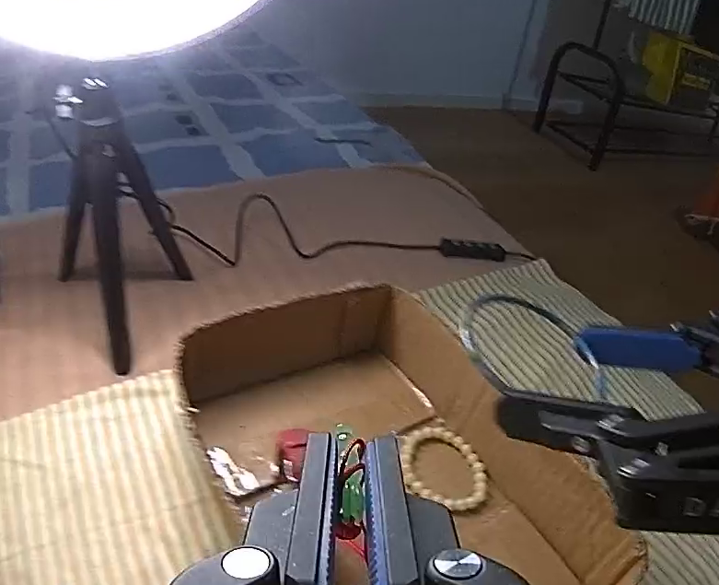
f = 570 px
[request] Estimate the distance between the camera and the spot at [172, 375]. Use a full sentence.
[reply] Measured from the camera, the spot at [172, 375] is 379 millimetres away.
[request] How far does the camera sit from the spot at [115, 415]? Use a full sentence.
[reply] Looking through the camera, the spot at [115, 415] is about 343 millimetres away.
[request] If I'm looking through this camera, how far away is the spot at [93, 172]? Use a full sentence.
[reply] The spot at [93, 172] has a depth from the camera of 345 millimetres.
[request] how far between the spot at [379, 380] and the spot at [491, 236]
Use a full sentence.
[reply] The vector from the spot at [379, 380] to the spot at [491, 236] has a length of 292 millimetres.
